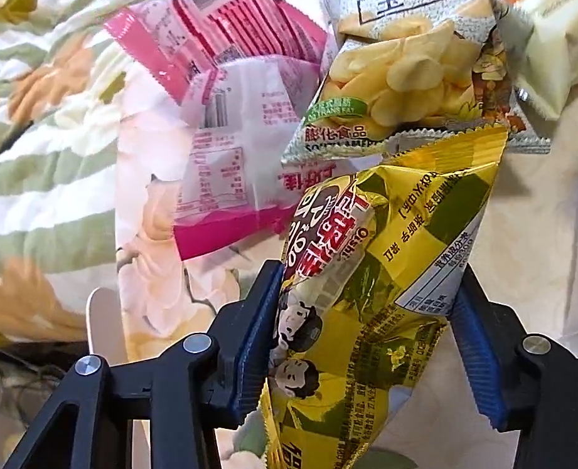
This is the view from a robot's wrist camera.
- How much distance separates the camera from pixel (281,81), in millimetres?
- 177 millimetres
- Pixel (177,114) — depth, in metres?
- 0.270 metres
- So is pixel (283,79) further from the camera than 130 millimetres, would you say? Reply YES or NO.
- YES
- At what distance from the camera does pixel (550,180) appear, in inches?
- 7.3 inches
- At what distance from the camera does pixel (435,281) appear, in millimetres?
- 91 millimetres
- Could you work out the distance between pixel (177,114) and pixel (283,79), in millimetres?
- 123 millimetres
